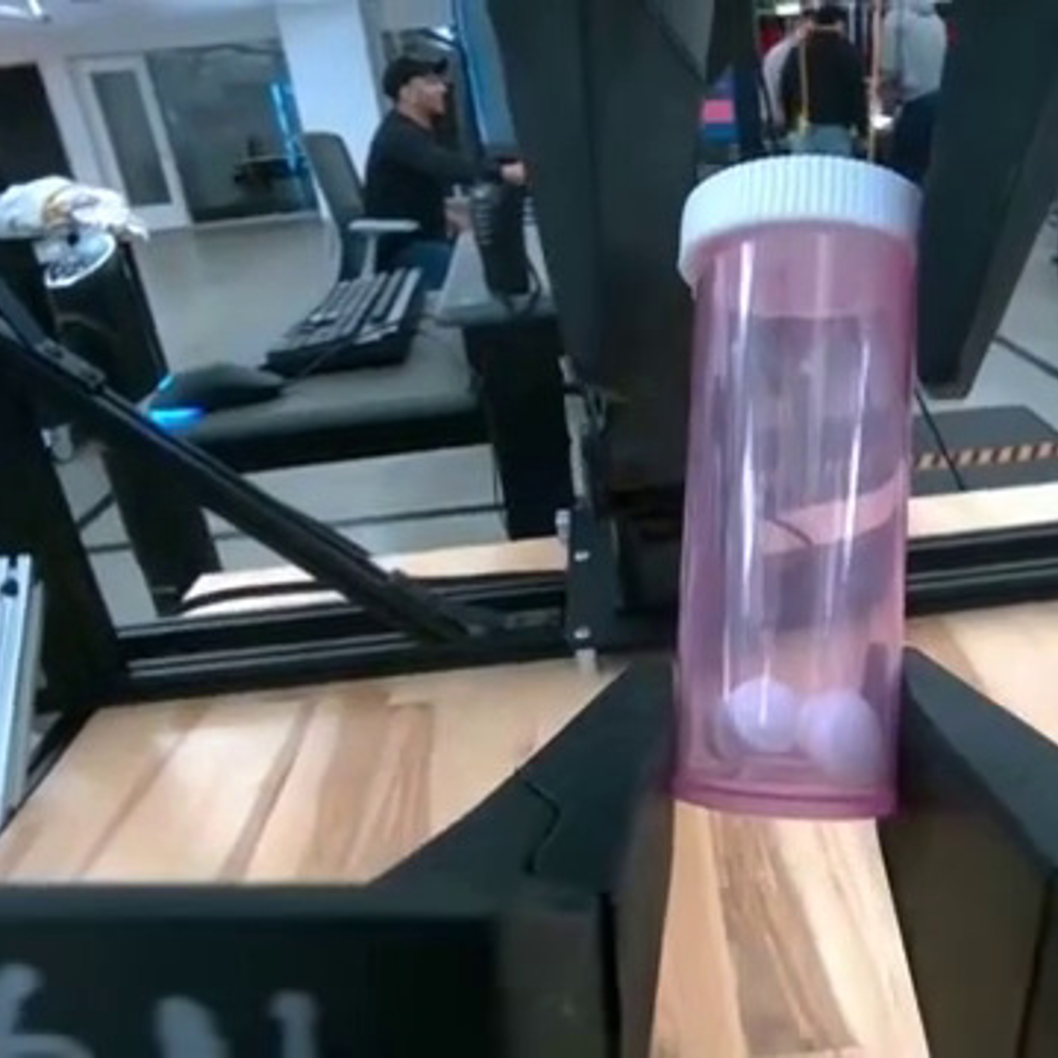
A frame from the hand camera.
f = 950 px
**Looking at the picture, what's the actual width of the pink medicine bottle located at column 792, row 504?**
0.9 inches

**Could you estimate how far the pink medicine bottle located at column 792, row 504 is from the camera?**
3.6 inches

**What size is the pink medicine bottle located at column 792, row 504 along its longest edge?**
2.5 inches

